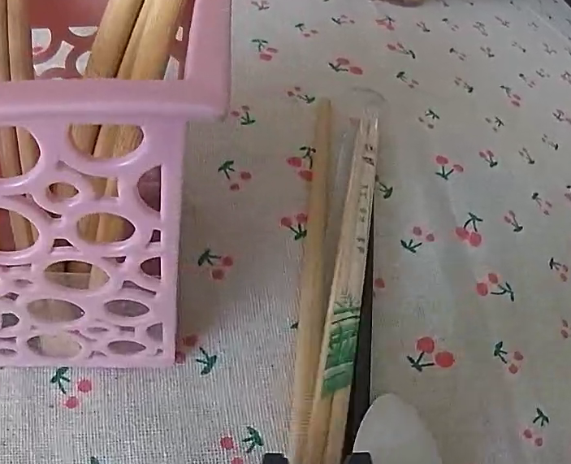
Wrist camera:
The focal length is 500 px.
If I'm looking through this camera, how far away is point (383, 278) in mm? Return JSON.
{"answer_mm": 175}
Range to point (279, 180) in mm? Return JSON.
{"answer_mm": 191}
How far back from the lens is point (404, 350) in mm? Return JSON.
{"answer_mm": 160}
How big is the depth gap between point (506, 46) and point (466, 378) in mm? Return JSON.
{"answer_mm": 160}
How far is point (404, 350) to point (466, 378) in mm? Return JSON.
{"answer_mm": 25}
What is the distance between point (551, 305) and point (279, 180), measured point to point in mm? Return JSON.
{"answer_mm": 124}
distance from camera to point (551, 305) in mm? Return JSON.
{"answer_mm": 187}
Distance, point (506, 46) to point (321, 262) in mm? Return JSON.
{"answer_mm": 254}
